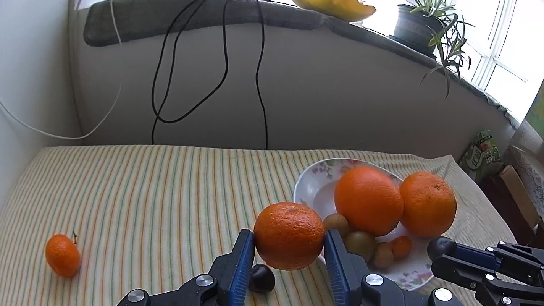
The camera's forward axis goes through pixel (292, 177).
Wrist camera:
> Output the position of the green packet relative to the camera: x, y, z in inches, axes x right, y down, z forward.
(27.9, -2.2, 25.7)
> What are the camera-frame x, y, z coordinates of the tangerine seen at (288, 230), in inches? The axes are x right, y down, z forward.
(0.0, 1.1, 4.4)
